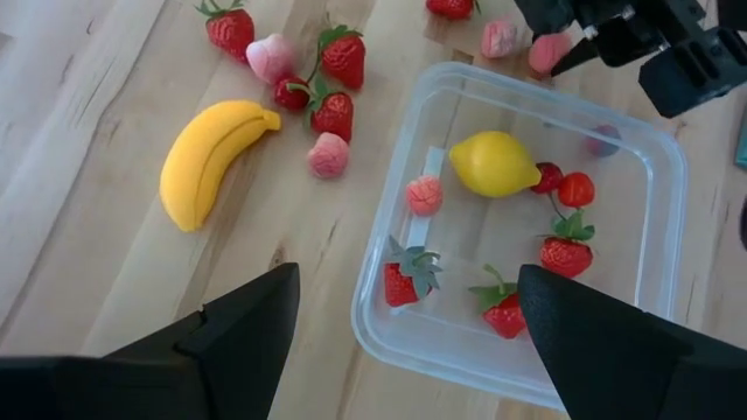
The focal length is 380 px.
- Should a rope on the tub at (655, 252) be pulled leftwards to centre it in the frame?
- yes
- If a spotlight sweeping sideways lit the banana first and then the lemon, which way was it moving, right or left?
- right
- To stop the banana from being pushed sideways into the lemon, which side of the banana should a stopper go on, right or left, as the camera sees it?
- right
